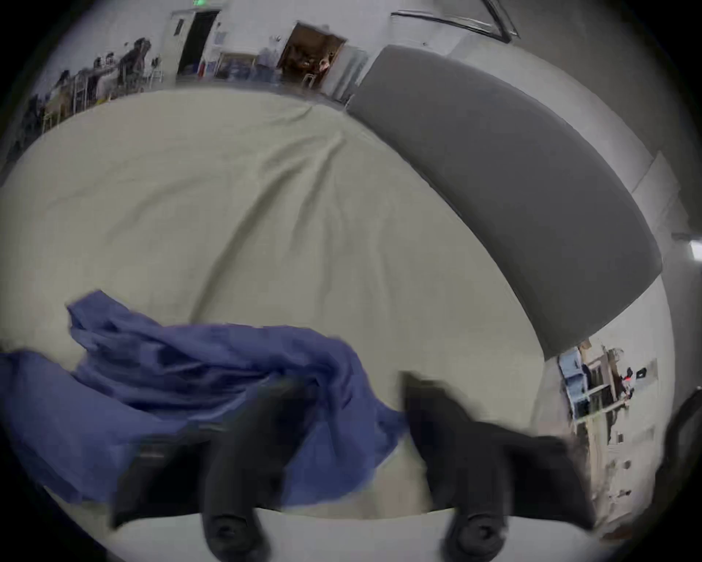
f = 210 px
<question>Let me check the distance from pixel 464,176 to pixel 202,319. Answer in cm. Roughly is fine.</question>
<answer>73 cm</answer>
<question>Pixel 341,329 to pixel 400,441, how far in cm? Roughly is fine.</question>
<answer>13 cm</answer>
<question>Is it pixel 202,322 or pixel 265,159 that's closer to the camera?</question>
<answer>Pixel 202,322</answer>
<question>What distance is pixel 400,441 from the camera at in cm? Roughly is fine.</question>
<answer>15 cm</answer>
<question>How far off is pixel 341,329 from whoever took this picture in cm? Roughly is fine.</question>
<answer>20 cm</answer>
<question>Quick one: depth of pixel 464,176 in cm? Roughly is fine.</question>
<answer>55 cm</answer>
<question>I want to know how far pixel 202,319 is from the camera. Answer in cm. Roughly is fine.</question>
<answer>15 cm</answer>
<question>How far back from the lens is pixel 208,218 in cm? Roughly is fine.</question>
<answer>20 cm</answer>
